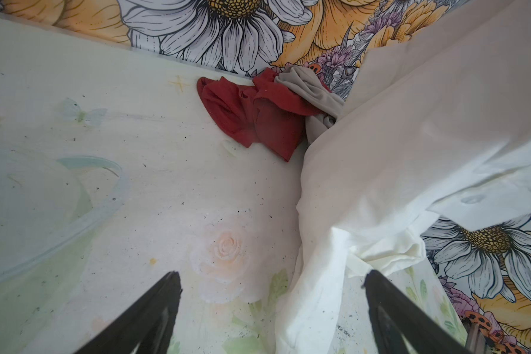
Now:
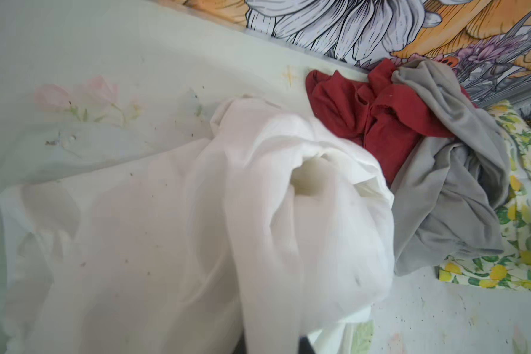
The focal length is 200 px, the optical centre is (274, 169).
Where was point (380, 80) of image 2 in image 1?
[262, 82]
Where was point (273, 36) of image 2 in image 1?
[162, 53]
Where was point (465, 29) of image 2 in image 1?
[314, 42]
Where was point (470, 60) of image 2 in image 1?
[328, 65]
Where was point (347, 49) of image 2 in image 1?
[233, 62]
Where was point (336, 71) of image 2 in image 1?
[222, 77]
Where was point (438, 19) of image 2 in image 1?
[292, 35]
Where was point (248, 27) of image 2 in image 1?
[133, 46]
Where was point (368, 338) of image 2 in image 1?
[283, 284]
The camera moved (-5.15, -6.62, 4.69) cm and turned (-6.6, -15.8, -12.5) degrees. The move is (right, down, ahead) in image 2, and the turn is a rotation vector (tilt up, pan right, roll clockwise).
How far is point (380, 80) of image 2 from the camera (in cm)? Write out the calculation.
Same point in image 1: (262, 82)
Lens distortion: small, but non-square pixels can throw off triangulation
Depth by eye ≈ 34.7 cm
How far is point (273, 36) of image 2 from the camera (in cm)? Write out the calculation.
Same point in image 1: (162, 53)
Lens distortion: small, but non-square pixels can throw off triangulation
Depth by eye ≈ 34.0 cm
